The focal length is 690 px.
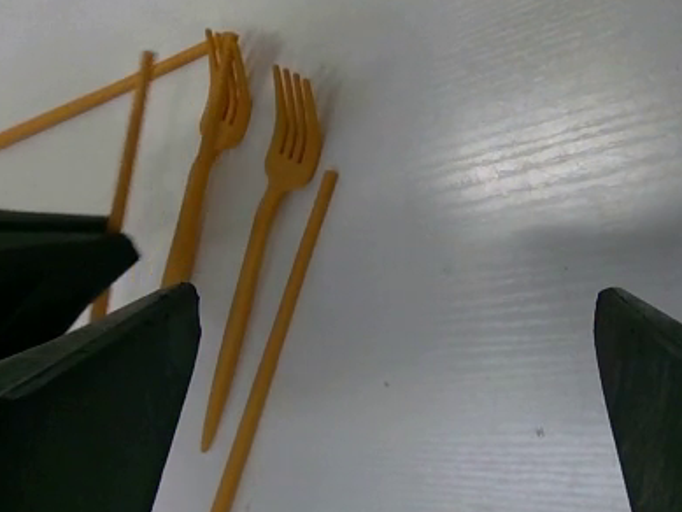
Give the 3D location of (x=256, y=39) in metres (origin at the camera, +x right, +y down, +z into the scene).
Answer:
(-0.033, -0.085, 0.272)

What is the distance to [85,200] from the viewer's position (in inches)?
13.67

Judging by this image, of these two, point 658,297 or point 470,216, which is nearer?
point 658,297

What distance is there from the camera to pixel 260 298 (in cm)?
28.9

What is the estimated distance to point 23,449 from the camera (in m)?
0.092

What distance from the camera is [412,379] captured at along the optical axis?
0.253 meters

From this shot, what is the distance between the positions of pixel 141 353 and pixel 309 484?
0.597 feet

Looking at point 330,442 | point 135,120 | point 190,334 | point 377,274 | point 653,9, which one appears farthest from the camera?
point 135,120

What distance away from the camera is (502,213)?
8.77 inches

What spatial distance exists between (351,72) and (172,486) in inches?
8.36

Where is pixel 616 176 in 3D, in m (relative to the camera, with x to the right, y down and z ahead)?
(0.083, -0.024, 0.200)

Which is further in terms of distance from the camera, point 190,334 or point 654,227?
point 654,227

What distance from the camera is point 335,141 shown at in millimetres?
257

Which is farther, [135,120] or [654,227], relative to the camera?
[135,120]

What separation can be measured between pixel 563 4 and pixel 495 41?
25 mm

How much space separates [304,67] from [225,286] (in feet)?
0.325

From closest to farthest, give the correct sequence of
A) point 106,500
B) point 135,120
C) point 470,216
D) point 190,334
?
1. point 106,500
2. point 190,334
3. point 470,216
4. point 135,120

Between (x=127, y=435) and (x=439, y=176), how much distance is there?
0.475 ft

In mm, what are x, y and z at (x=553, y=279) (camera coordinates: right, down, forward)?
(68, 8, 216)

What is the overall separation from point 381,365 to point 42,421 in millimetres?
174

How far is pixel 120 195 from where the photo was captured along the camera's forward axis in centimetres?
33.0

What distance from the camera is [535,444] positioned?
0.749 feet

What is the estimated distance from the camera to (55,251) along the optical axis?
0.830 ft
